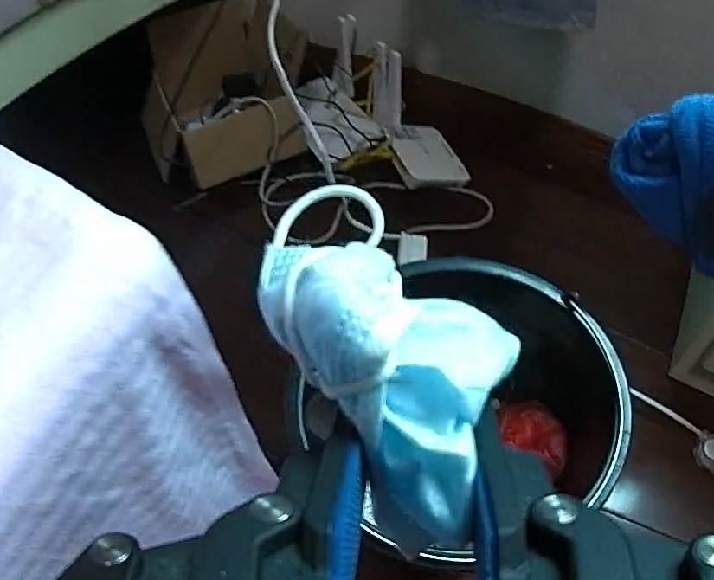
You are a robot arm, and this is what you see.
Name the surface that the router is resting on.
A dark wooden floor

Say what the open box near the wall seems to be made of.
It seems to be made of brown cardboard.

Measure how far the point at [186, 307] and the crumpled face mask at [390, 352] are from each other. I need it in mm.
115 millimetres

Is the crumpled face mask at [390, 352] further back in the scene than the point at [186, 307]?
no

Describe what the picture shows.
A gripper holds a crumpled light blue face mask over a dark round bin, with a cardboard box, a white router and cables on the floor behind it.

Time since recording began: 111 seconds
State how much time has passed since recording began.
111 seconds have passed since recording began.

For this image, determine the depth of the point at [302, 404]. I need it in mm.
353 millimetres

